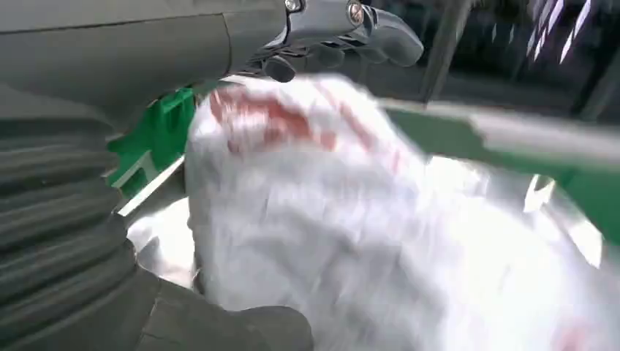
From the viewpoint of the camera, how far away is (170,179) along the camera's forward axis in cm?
25.2

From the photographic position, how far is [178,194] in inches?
9.40

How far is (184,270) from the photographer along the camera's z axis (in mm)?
179
